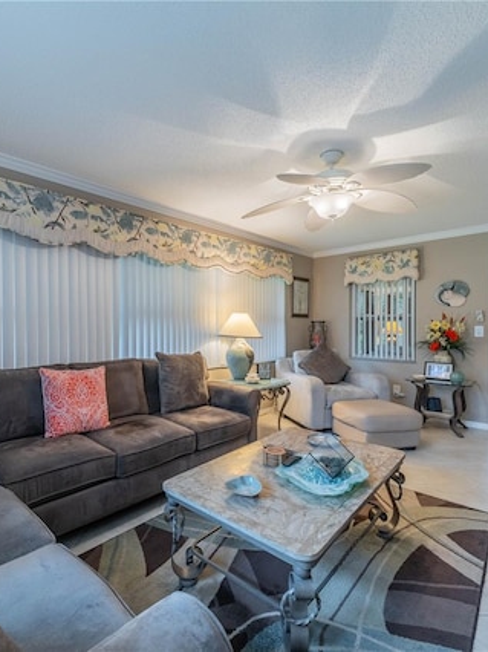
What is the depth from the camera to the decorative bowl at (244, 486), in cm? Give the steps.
Edges: (226, 481), (262, 489)
Real span parallel to the image plane ≈ 17.0 cm
Span in the image = √((262 - 226)² + (489 - 481)²) = 37 px
Focal length ≈ 360 px
Depth = focal length × real span / span in the image = 360 × 17.0 / 37 = 165.4 cm
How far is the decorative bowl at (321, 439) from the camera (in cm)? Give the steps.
Edges: (307, 439), (338, 439)
Real span parallel to the image plane ≈ 19.7 cm
Span in the image = 338 - 307 = 31 px
Depth = focal length × real span / span in the image = 360 × 19.7 / 31 = 228.8 cm
